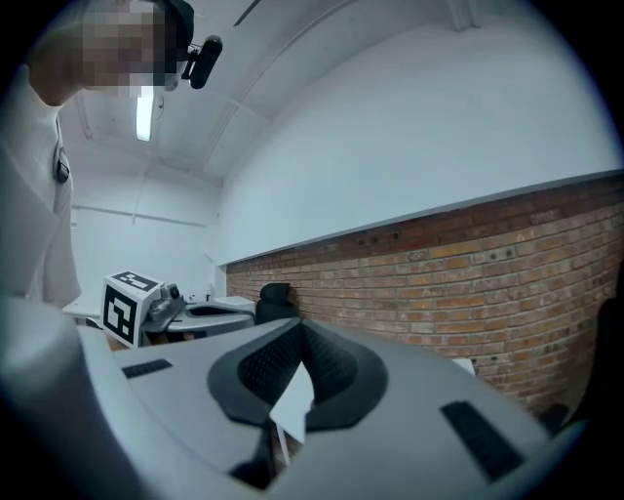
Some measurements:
What is the depth value of pixel <224, 249>? Answer: 6.3 feet
What is the depth value of pixel <241, 168>? Answer: 6.2 feet
What is the depth value of pixel <262, 140>? Answer: 5.0 feet
What is the depth value of pixel <269, 171>? Answer: 4.2 feet
What is the depth value of pixel <400, 302>? Answer: 2.1 feet
What is the depth value of pixel <184, 239>? Answer: 6.2 feet
